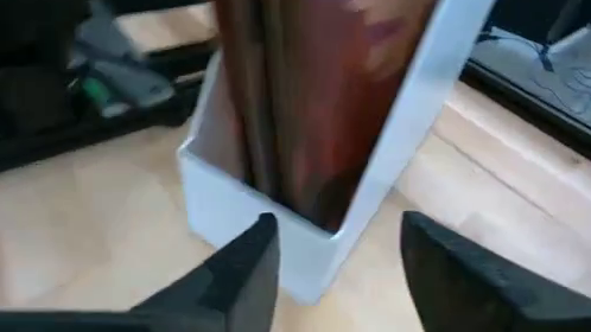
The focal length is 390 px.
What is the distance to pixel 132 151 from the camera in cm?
27.2

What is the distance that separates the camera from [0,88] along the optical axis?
0.22 meters

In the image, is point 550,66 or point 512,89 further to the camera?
point 550,66

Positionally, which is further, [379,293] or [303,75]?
[379,293]

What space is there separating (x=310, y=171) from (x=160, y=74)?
0.625 ft

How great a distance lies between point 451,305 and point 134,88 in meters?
0.27

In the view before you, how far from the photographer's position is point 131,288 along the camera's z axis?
0.20 metres

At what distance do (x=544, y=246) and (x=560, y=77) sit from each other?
90.63 inches

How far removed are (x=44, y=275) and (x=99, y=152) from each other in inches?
3.71

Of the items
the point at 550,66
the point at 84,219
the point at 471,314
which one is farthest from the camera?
the point at 550,66

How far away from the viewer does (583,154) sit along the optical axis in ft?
1.09

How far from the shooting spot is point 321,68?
0.431ft

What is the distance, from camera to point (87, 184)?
0.25 meters

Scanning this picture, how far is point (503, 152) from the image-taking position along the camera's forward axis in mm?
322

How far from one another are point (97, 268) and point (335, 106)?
0.16 meters

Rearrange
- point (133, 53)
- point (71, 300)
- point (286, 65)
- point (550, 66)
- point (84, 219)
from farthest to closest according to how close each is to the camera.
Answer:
point (550, 66) → point (133, 53) → point (84, 219) → point (71, 300) → point (286, 65)

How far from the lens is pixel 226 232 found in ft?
0.69

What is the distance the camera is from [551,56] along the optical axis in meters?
2.26

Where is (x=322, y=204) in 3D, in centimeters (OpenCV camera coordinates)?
(1.2, 1.7, 17.4)

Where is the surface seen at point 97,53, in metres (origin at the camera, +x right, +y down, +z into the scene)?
(-0.153, -0.087, 0.298)

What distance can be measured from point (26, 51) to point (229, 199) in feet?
0.48

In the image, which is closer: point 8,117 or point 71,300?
point 71,300

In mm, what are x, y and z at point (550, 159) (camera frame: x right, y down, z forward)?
(219, -6, 322)
